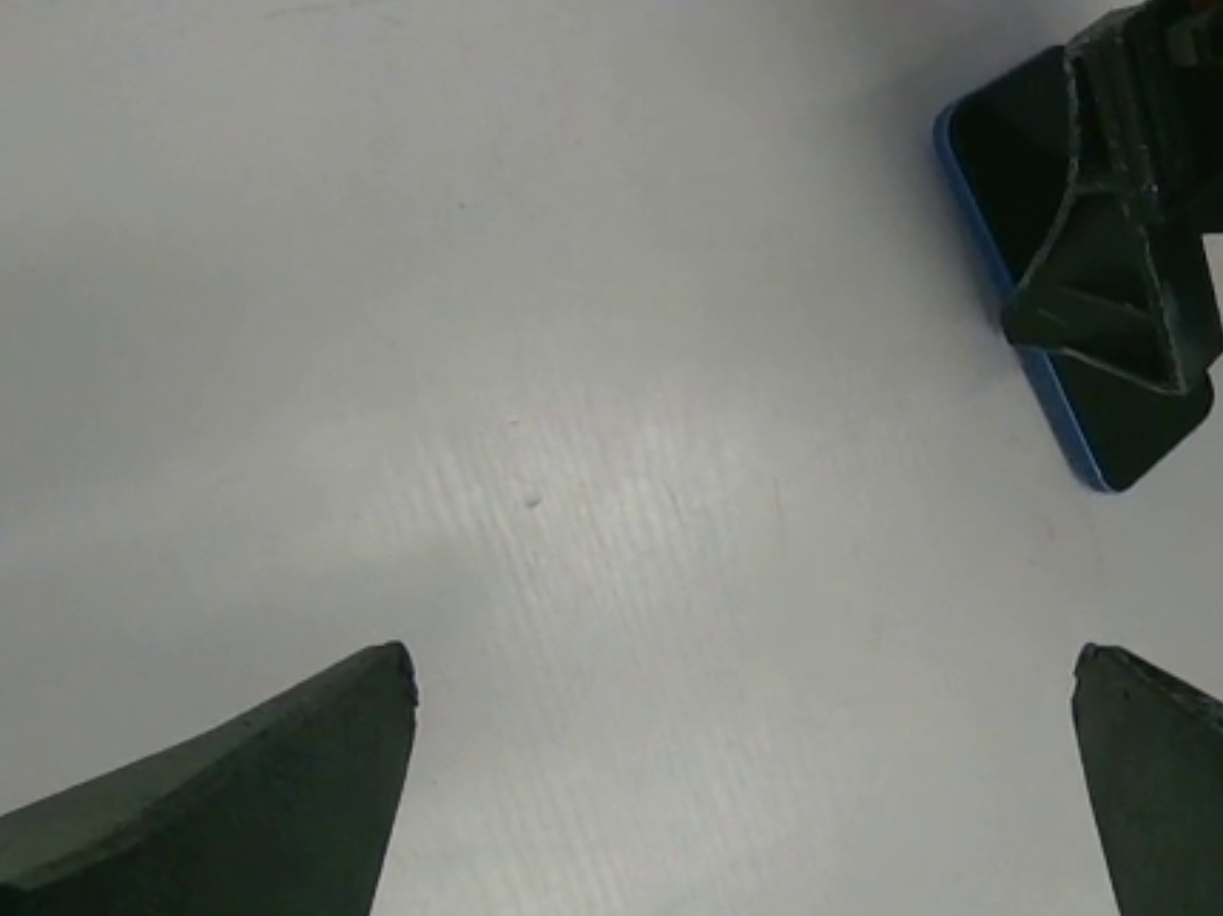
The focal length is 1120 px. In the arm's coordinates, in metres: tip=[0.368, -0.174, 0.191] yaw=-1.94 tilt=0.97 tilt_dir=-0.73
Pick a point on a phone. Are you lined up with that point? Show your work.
Phone: at (1005, 137)
Going straight down, the gripper lands at: (460, 601)
Error right in the image ≈ 0.174 m
Error up in the image ≈ 0.150 m
Image right, in the arm's axes = (cos(yaw), sin(yaw)) = (cos(-1.94), sin(-1.94)) = (-0.361, -0.933)
Image up, in the arm's axes = (-sin(yaw), cos(yaw)) = (0.933, -0.361)
Move = error right × image right + error up × image up = 0.174 × (-0.361, -0.933) + 0.150 × (0.933, -0.361) = (0.077, -0.216) m
Target = tip + move = (0.368, -0.174) + (0.077, -0.216) = (0.445, -0.390) m
Length of the move = √(0.077² + (-0.216)²) = 0.229 m
Lined up (within 0.02 m)? 0.229 ≥ 0.02, so no
